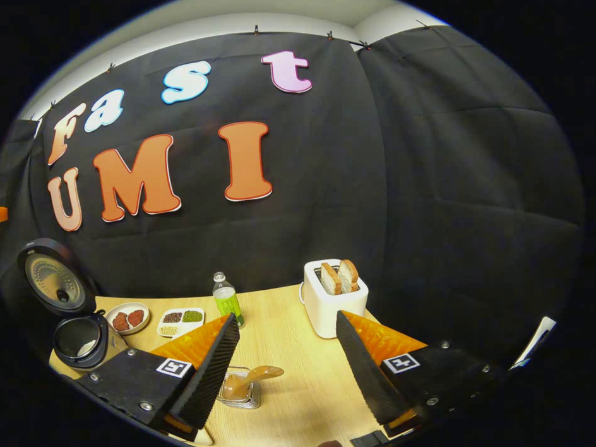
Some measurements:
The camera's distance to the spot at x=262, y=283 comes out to 77 cm.
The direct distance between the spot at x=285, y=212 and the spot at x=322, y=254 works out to 25 cm.
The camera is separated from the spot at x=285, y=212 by 72 cm.
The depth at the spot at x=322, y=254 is 79 cm.
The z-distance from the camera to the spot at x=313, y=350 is 40 cm.
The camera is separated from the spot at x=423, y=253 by 64 cm.
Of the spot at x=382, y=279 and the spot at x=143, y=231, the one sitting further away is the spot at x=382, y=279.
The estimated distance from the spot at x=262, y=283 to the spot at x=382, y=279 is 54 cm.
